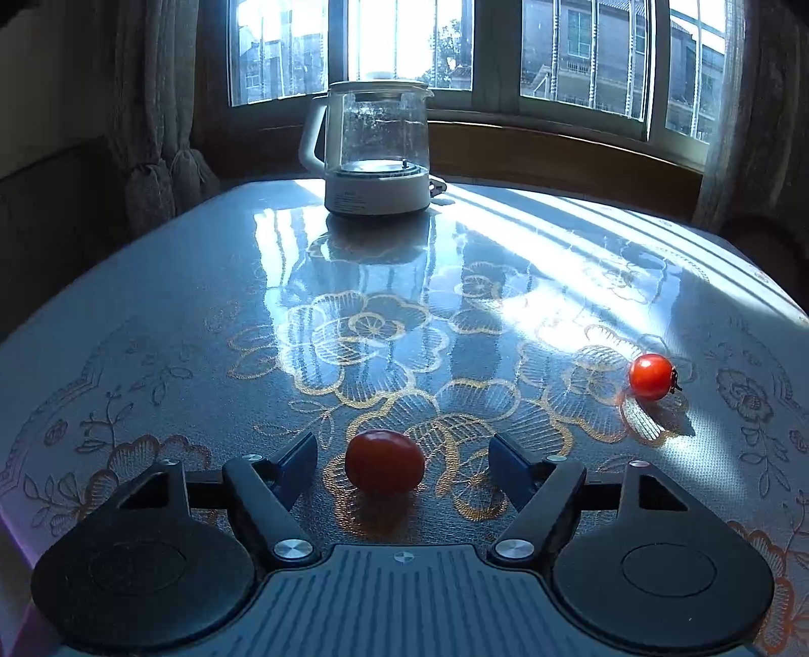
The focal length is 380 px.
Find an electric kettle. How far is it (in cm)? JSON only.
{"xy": [377, 147], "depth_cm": 39.3}
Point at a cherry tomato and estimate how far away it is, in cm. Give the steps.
Pixel: (385, 460)
Opposite edges: (345, 462), (424, 462)
Size in the image = 424 − 345 = 79 px
Physical size ≈ 3.0 cm
Depth = focal length × physical size ÷ size in the image = 380 × 3.0 ÷ 79 = 14.4 cm
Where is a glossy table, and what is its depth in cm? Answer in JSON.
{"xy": [203, 303], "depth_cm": 26.6}
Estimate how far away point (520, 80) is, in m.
0.800
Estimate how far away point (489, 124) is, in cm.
83.7
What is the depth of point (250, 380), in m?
0.196
